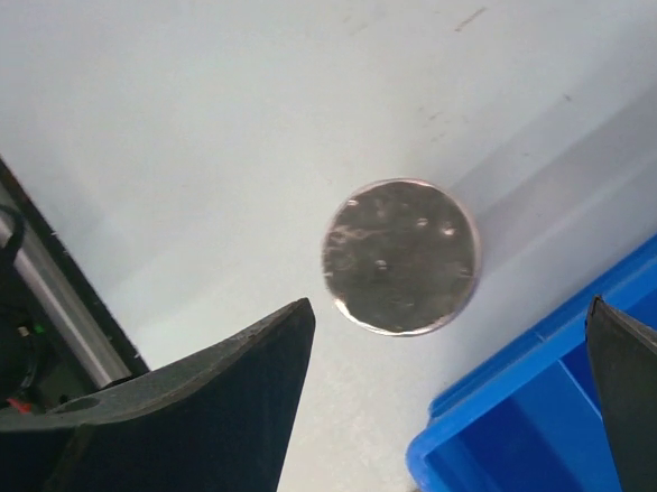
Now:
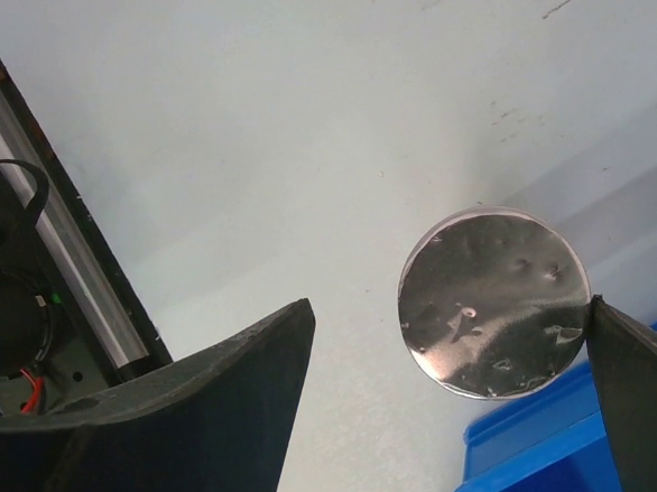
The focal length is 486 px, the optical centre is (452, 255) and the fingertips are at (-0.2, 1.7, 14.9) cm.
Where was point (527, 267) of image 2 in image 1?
[428, 226]
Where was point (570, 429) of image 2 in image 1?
[506, 371]
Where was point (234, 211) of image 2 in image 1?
[198, 230]
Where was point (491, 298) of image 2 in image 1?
[398, 251]
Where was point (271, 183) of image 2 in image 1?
[229, 201]
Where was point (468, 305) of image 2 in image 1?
[379, 258]
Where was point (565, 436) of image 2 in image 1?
[504, 378]
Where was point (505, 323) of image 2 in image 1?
[409, 269]
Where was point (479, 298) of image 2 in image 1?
[388, 252]
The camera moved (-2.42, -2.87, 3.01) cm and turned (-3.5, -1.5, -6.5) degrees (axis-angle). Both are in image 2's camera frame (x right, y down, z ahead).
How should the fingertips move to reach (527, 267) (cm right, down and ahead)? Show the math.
In image 1: (428, 226)
Lens distortion: small
With the camera's turn undone = (428, 226) rotated by (3.5, 1.5, 6.5) degrees = (446, 194)
Shift in x = 446 - 527 = -81 px
Pixels from centre = 446 - 452 = -6 px
Depth = (focal length · move right - pixels from centre · move ahead) / shift = (486 · (-2.42) - (-6) · 3.01) / (-81) = (-1176.12 - (-18.06)) / (-81) = -1158.06 / (-81) = 14.3 cm
Right of the camera = (x - centre x) · depth / focal length = (527 - 452) · 14.3 / 486 = 2.2 cm
Down from the camera = (y - centre y) · depth / focal length = (267 - 255) · 14.3 / 486 = 0.4 cm
Offset = (right, down, depth) - fingertips = (2.2, 0.4, 14.3) - (-0.2, 1.7, 14.9) = (2.4, -1.3, -0.6) cm
Between the fingers? maybe
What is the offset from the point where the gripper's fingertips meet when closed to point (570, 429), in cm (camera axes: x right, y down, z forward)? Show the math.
In image 1: (506, 371)
Lens distortion: small
With the camera's turn undone = (506, 371) rotated by (3.5, 1.5, 6.5) degrees = (506, 346)
Shift in y = 346 - 429 = -83 px
Pixels from centre = 346 - 255 = 91 px
Depth = (focal length · move down - pixels from centre · move ahead) / shift = (486 · (-2.87) - 91 · 3.01) / (-83) = (-1394.82 - 273.91) / (-83) = -1668.73 / (-83) = 20.1 cm
Right of the camera = (x - centre x) · depth / focal length = (570 - 452) · 20.1 / 486 = 4.9 cm
Down from the camera = (y - centre y) · depth / focal length = (429 - 255) · 20.1 / 486 = 7.2 cm
Offset = (right, down, depth) - fingertips = (4.9, 7.2, 20.1) - (-0.2, 1.7, 14.9) = (5.1, 5.5, 5.2) cm
Between the fingers? no
